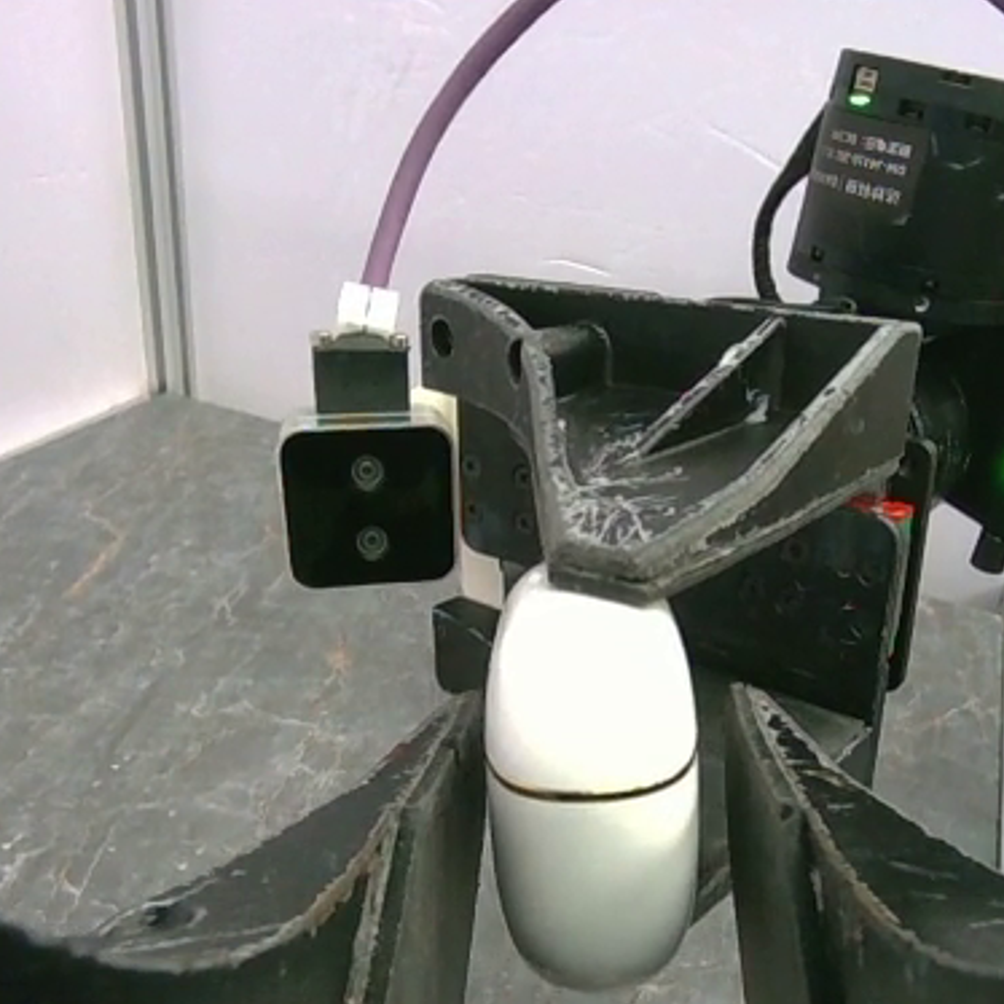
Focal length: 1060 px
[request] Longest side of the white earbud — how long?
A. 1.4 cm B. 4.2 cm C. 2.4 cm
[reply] B. 4.2 cm
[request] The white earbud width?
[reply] 2.2 cm.
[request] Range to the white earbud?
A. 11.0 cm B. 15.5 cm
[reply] A. 11.0 cm
